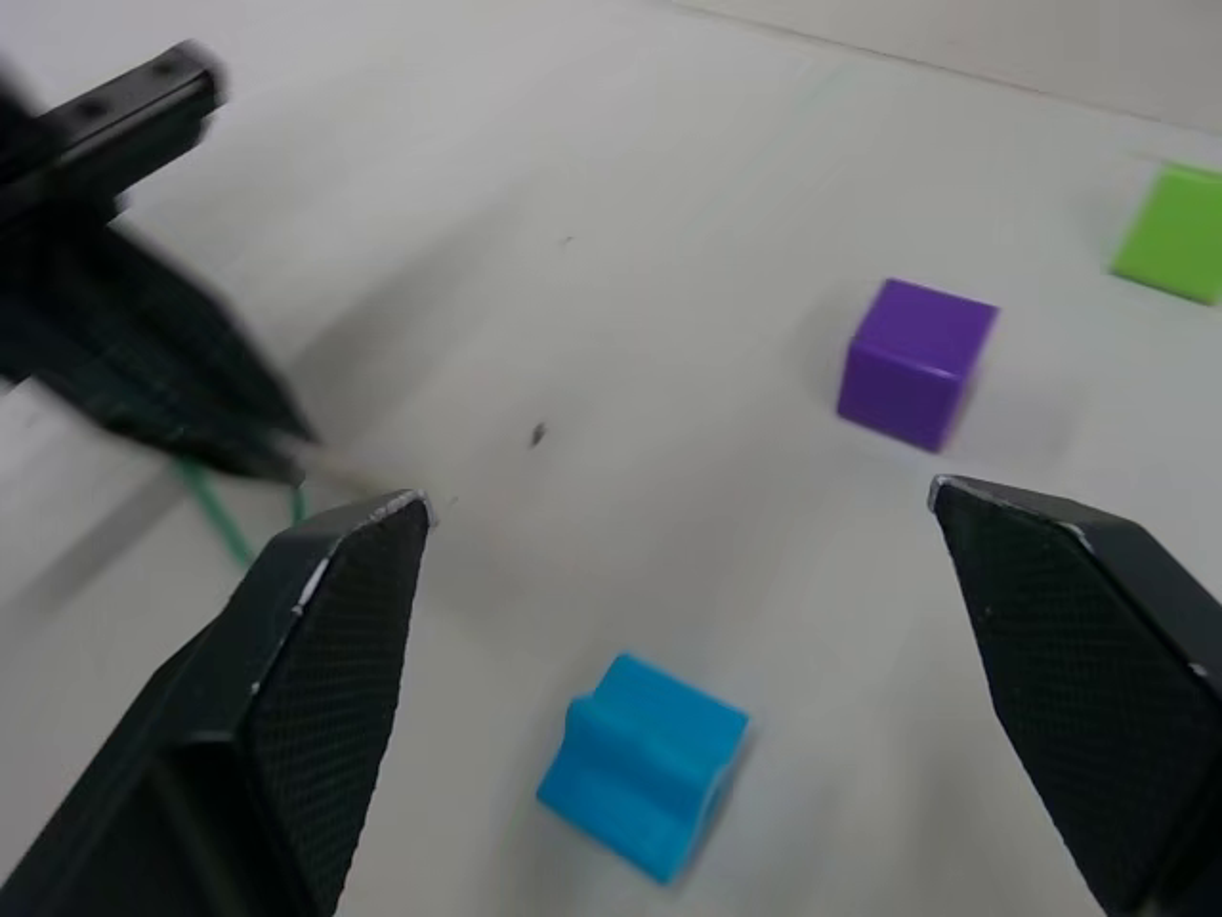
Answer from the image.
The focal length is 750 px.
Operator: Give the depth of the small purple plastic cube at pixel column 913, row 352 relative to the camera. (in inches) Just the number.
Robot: 7.0
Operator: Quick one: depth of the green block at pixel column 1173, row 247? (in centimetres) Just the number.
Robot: 21.5
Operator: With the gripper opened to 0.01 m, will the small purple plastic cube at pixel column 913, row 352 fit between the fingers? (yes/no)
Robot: no
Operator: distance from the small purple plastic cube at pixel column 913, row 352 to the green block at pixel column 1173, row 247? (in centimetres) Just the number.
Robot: 10.5
